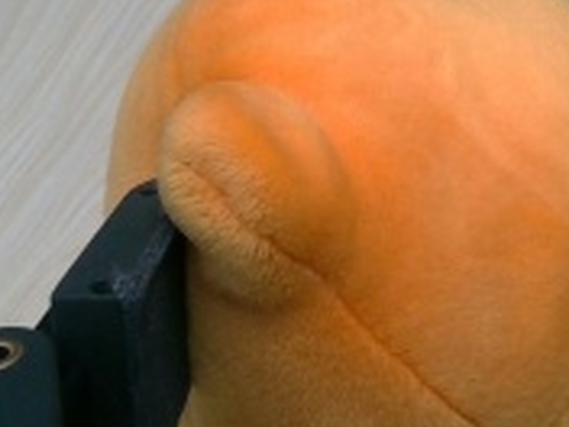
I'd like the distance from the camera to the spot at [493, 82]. 8.0 centimeters
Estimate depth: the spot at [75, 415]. 7.2 centimeters
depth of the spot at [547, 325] 7.5 centimeters
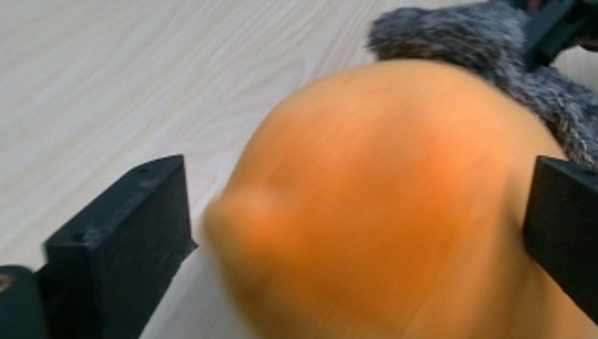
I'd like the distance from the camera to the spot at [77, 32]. 31.0 centimeters
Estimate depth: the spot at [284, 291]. 9.5 centimeters
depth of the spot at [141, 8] 33.9 centimeters
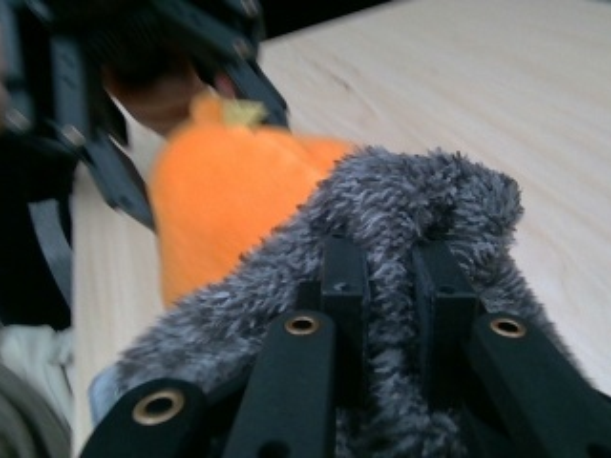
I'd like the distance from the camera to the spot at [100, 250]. 29.3 centimeters
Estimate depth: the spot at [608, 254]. 20.5 centimeters
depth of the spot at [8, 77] 16.4 centimeters
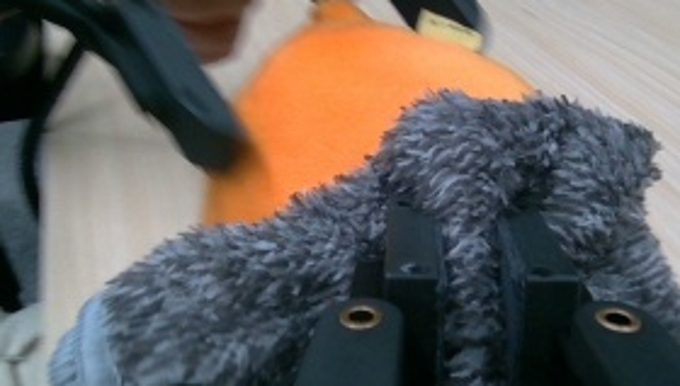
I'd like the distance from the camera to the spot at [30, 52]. 36.8 centimeters
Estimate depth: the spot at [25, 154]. 34.6 centimeters
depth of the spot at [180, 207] 27.6 centimeters
